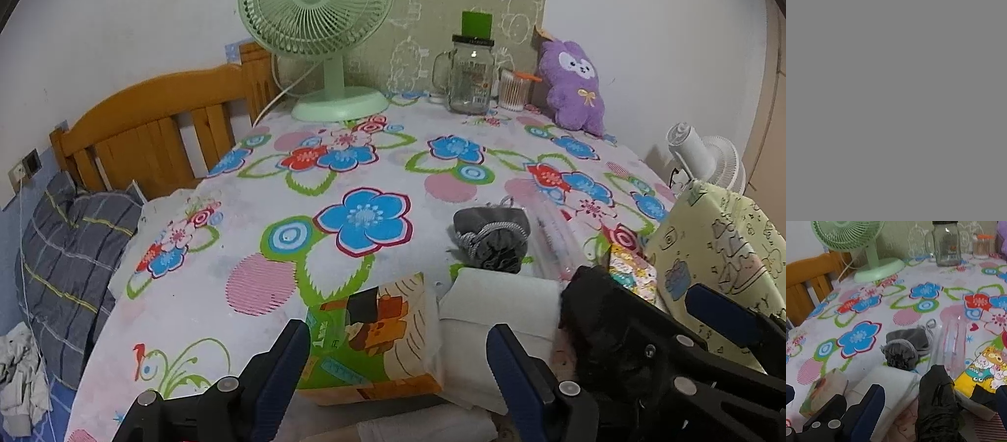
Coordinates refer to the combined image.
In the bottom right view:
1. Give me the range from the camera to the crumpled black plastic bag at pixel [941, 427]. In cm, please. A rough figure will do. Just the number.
11
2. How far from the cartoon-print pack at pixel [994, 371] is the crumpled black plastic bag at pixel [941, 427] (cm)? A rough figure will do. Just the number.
9
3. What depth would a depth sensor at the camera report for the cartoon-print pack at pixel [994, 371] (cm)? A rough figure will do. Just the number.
16
